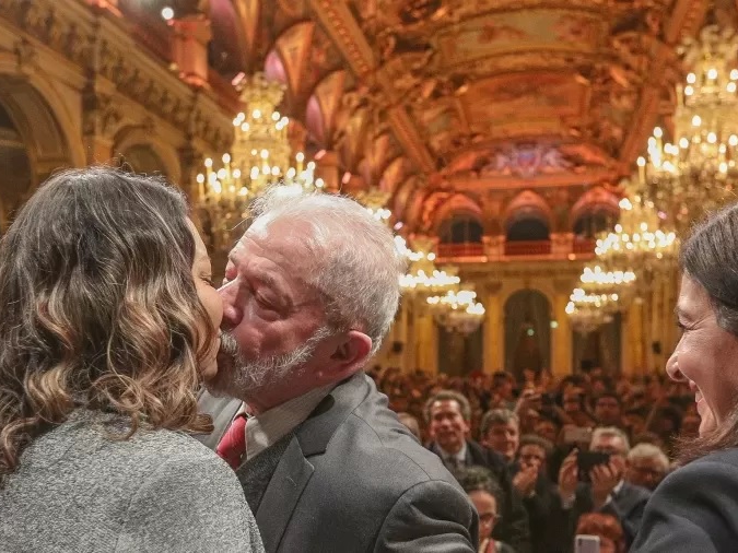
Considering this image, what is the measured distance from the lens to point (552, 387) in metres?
22.3

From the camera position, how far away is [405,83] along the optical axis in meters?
22.4

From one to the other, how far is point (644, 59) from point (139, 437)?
21662 millimetres

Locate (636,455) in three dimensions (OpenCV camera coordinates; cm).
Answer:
(165, 110, 573)

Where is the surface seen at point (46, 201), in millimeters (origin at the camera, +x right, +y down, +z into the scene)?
(-500, -116, 1448)

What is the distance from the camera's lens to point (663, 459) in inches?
223

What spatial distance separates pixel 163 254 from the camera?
144cm

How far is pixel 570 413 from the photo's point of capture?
1059 cm

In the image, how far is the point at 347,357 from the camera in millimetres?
2098

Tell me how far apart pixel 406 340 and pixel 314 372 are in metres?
32.8

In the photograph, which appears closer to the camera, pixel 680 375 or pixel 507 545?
pixel 680 375

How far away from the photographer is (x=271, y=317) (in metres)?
2.04

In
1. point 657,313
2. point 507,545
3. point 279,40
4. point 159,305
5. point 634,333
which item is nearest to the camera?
point 159,305

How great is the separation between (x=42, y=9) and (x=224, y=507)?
9.70 metres

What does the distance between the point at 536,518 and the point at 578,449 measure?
0.88 m

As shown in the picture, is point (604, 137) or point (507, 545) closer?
point (507, 545)

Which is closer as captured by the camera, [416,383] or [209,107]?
[209,107]

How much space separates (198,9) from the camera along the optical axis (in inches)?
507

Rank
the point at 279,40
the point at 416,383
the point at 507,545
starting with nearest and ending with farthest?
the point at 507,545 < the point at 279,40 < the point at 416,383

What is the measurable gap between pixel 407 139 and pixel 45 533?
26853mm

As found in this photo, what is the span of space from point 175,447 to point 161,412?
0.06 m

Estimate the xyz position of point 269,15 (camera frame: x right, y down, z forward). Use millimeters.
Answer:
(-1613, -4229, 15142)

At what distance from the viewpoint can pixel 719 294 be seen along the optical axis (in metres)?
1.34
